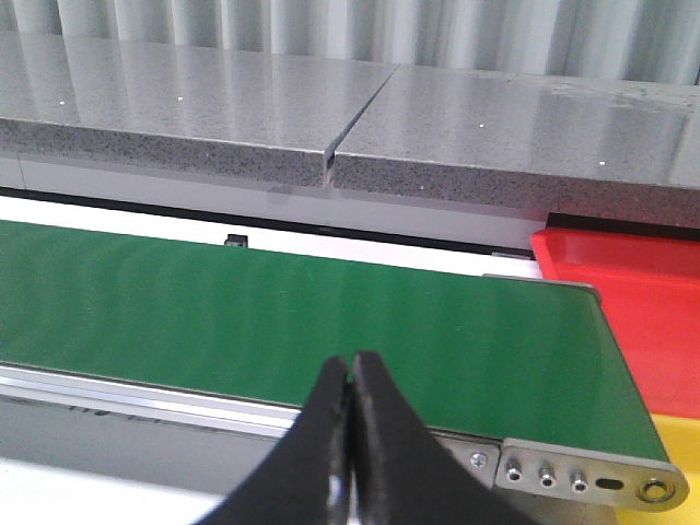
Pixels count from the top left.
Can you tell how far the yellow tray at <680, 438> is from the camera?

31.7 cm

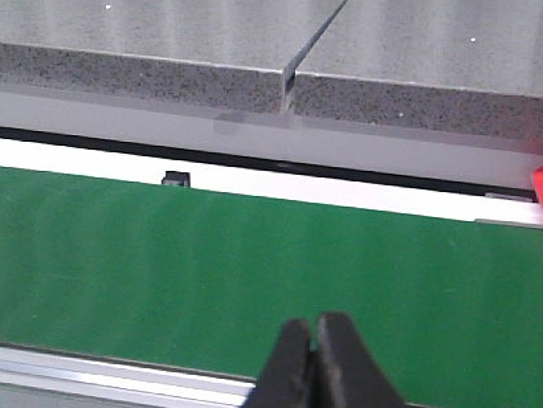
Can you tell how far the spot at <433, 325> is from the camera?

29.3 cm

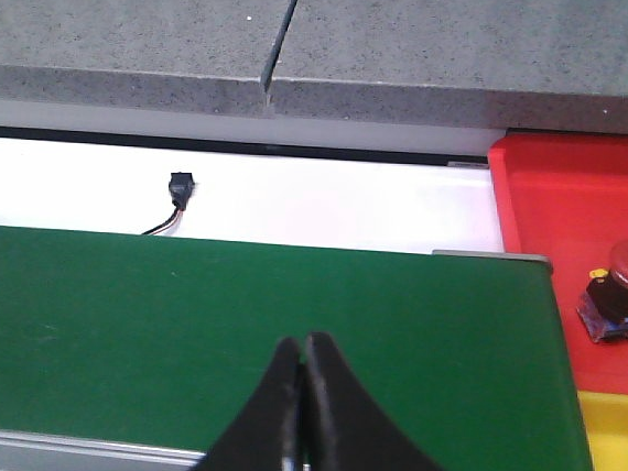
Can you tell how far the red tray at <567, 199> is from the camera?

50.4 cm

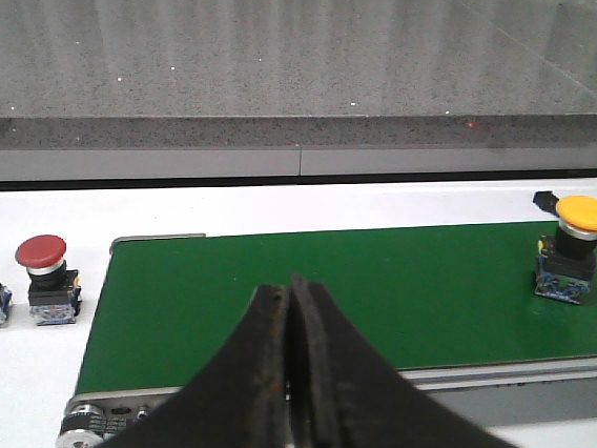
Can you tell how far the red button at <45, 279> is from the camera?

42.4 cm

